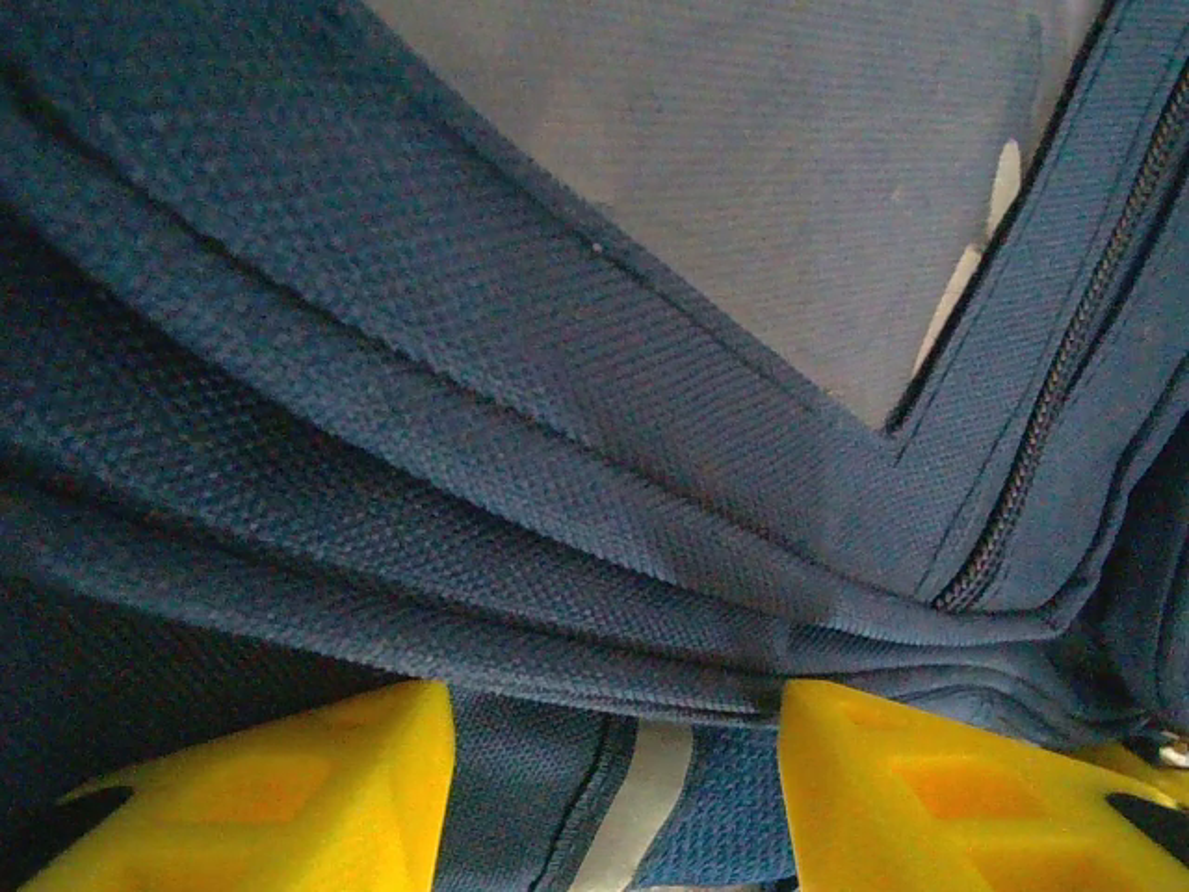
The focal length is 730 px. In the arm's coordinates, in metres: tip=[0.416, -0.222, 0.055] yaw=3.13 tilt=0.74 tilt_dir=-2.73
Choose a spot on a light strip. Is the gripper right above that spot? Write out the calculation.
Light strip: pixel (640, 798)
Spot straight below the gripper: (605, 716)
Offset right in the picture ≈ 0.009 m
Offset up in the picture ≈ -0.018 m
Picture right, in the arm's axes = (cos(yaw), sin(yaw)) = (cos(3.13), sin(3.13)) = (-1.000, 0.012)
Picture up, in the arm's axes = (-sin(yaw), cos(yaw)) = (-0.012, -1.000)
Move = offset right × picture right + offset up × picture up = 0.009 × (-1.000, 0.012) + (-0.018) × (-0.012, -1.000) = (-0.009, 0.018) m
New position = tip + move = (0.416, -0.222) + (-0.009, 0.018) = (0.407, -0.204) m
Distance to move = √((-0.009)² + 0.018²) = 0.02012 m
Lined up (within 0.02 m)? 0.02012 ≥ 0.02, so no
